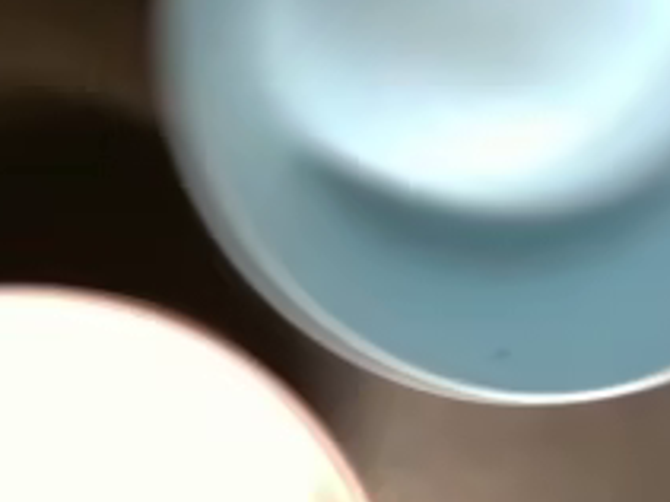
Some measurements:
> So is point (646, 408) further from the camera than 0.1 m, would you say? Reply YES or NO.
YES
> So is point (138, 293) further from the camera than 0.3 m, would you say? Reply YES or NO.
NO
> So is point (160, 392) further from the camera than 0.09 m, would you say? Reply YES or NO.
YES
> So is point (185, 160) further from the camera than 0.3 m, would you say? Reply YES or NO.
NO
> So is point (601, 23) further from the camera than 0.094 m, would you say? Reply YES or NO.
YES
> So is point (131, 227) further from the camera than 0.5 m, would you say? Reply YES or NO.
NO
